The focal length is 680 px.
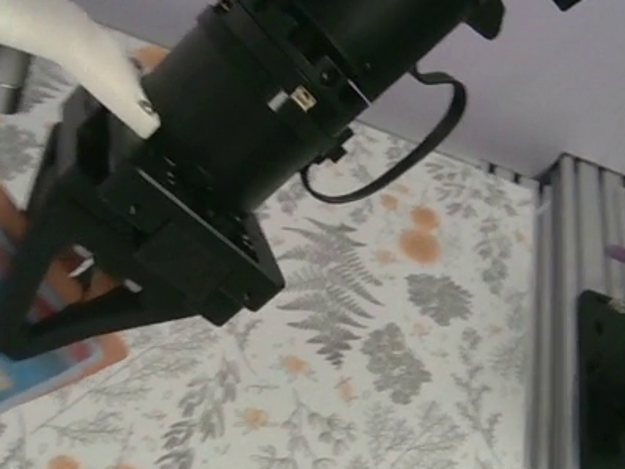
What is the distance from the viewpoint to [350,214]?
0.65 meters

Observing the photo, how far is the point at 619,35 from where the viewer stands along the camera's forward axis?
718 millimetres

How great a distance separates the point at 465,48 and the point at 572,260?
252 millimetres

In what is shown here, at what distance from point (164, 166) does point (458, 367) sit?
16.77 inches

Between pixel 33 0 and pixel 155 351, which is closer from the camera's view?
pixel 33 0

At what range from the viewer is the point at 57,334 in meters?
0.23

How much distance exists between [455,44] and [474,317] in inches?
12.29

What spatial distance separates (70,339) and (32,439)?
23.2 centimetres

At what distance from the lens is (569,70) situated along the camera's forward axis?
2.465 ft

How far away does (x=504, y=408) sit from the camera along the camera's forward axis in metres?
0.56

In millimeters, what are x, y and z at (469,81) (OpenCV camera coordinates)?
(172, -170, 782)

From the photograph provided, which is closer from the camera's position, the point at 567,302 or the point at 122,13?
the point at 567,302

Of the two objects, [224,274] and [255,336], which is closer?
[224,274]

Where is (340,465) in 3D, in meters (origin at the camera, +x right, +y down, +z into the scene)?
(0.019, 0.164, 0.480)

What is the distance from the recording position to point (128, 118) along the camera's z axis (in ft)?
0.65

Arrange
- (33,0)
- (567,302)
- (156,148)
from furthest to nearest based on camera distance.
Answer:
(567,302) → (156,148) → (33,0)

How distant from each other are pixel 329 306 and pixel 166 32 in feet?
1.41

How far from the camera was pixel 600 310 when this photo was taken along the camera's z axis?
642 mm

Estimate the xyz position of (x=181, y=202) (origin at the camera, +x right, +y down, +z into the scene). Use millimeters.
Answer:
(-37, -9, 187)

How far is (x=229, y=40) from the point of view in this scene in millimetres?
200

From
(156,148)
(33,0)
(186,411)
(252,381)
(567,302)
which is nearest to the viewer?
(33,0)

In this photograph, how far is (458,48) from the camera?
29.86 inches

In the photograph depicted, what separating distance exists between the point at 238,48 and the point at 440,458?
15.57 inches
